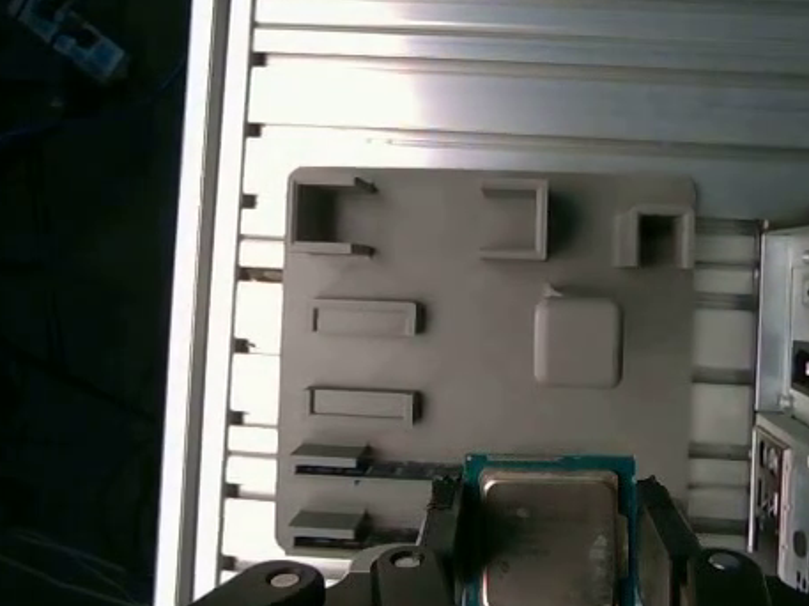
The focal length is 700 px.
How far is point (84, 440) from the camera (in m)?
1.249
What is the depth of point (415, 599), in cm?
9.9
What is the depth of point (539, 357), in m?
0.233
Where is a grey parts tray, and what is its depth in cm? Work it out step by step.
Position in the image: (475, 312)
Edges: (281, 359), (688, 368)
Span in the image = √((688 - 281)² + (368 - 359)²) = 407 px
Actual span ≈ 21.7 cm
Distance from the camera = focal length · actual span / span in the image = 700 · 21.7 / 407 = 37.3 cm
